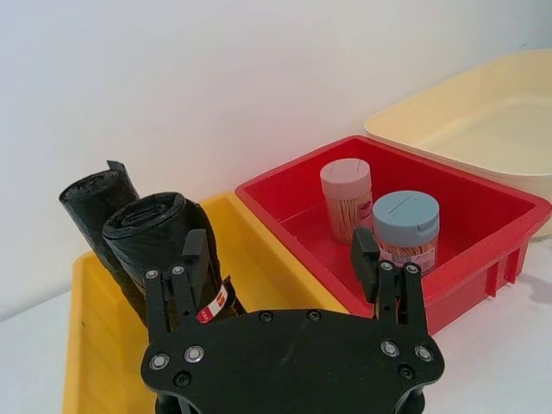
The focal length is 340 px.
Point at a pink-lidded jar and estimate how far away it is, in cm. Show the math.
Position in the image: (347, 198)
Opposite edges: (326, 204), (371, 197)
Size in the image = sqrt((371 - 326)**2 + (204 - 197)**2) = 46 px
Actual size ~ 4.5 cm
Depth = focal length * actual size / size in the image = 340 * 4.5 / 46 = 33.3 cm
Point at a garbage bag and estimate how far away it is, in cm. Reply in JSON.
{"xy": [151, 228], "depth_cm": 17.4}
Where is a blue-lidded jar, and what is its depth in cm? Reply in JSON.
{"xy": [405, 228], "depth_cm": 24.8}
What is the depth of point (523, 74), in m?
0.535
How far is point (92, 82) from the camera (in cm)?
35.4
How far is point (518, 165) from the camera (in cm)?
41.4
